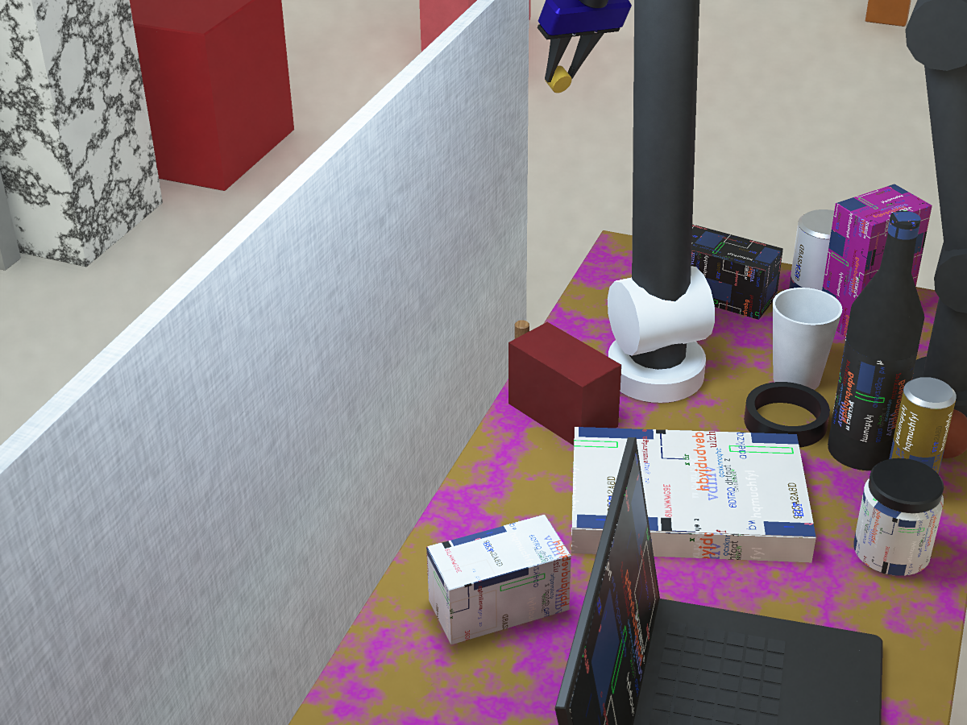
> Given 59 centimetres, is the bottle at (878, 353) nearer the camera than that?
No
> Is the spot at (609, 391) at less than 300 centimetres from the camera?
Yes
> Along the viewing direction, how far away is the book at (699, 492)? Give it in centimeters. A rough figure will do. Write numbers in words.
One hundred forty-six centimetres
> Report the depth value at the cylinder at (560, 80). Give it in centimeters. A rough figure will do. Write numbers in words.
One hundred seventy-eight centimetres
> Please verify whether the lens is less than 79 centimetres from the jar at (898, 516).
No
> Is the spot at (865, 385) more than 68 centimetres from where the picture was taken?
Yes
> What is the depth value of the spot at (690, 539)? Give it in centimeters. A rough figure will do. Write numbers in words.
One hundred forty-two centimetres
> What's the camera's distance to the spot at (686, 38)? Give it in centimeters. A rough figure will do. Write numbers in words.
One hundred forty-four centimetres
